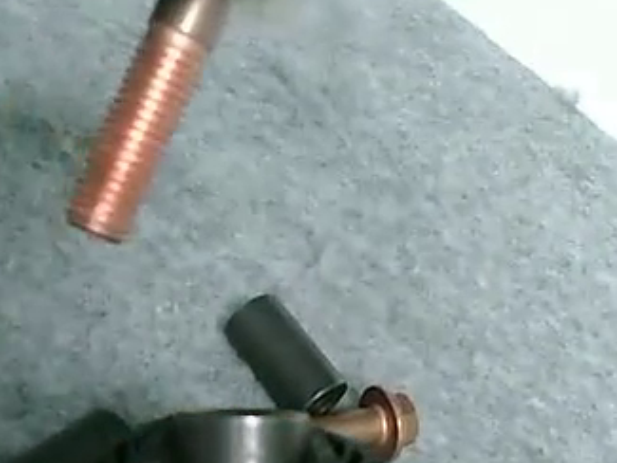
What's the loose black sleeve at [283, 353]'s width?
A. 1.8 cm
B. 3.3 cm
A
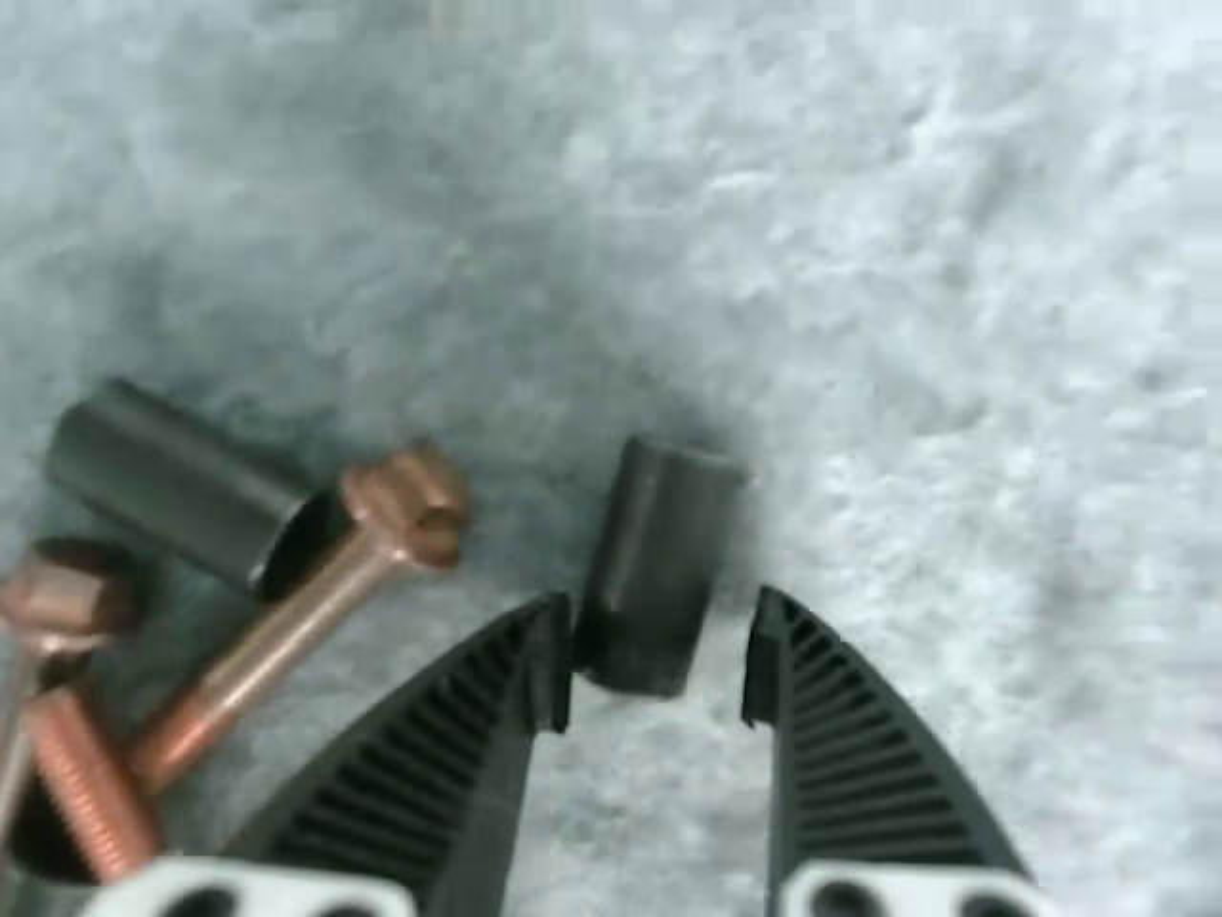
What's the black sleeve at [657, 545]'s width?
1.7 cm
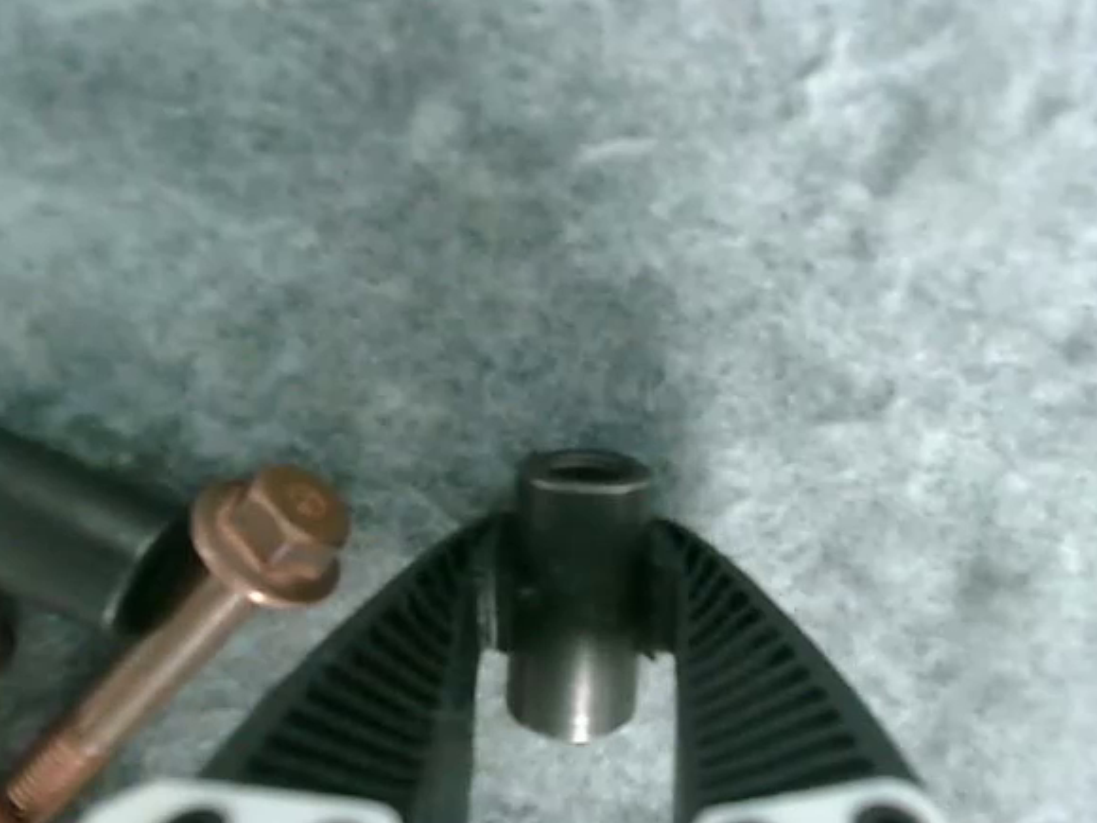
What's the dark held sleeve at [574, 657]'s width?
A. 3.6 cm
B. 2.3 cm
B
